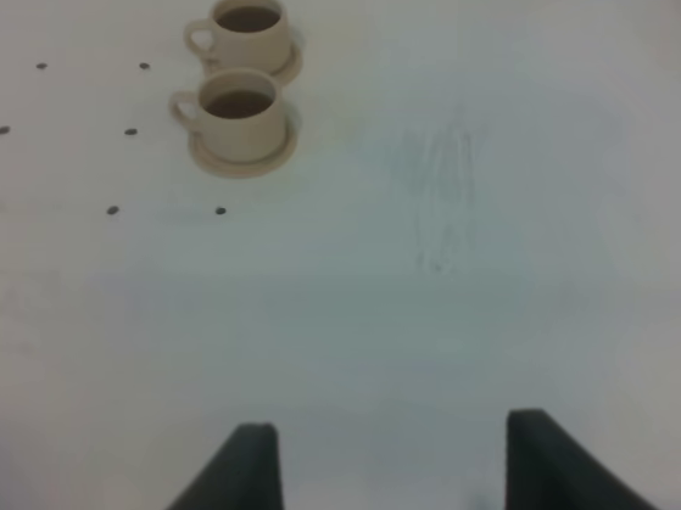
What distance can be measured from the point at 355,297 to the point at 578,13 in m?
0.356

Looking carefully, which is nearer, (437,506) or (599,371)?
(437,506)

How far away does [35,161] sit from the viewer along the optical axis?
0.537m

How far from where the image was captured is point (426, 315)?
439 mm

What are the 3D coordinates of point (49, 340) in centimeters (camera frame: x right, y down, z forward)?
(-17.1, 5.0, 43.7)

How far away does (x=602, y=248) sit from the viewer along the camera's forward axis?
468mm

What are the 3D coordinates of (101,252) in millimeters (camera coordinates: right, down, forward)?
(-154, -1, 479)

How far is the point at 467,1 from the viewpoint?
65.2 cm

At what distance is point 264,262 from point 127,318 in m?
0.090

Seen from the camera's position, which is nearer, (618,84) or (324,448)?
(324,448)

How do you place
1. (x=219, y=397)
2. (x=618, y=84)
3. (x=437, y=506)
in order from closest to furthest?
(x=437, y=506), (x=219, y=397), (x=618, y=84)

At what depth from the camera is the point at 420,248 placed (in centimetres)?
47.3

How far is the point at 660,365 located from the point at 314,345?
196mm

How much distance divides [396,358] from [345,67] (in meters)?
0.277

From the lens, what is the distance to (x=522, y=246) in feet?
1.547

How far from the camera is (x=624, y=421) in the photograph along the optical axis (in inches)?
15.38

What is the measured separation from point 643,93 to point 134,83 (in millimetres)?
397

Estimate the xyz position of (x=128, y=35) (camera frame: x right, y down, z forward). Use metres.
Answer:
(-0.179, -0.185, 0.633)

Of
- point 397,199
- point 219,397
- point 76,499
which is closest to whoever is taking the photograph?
point 76,499

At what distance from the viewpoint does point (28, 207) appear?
507 millimetres

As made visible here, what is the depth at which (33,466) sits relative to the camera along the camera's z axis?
385 mm

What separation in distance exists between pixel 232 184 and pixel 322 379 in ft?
0.561
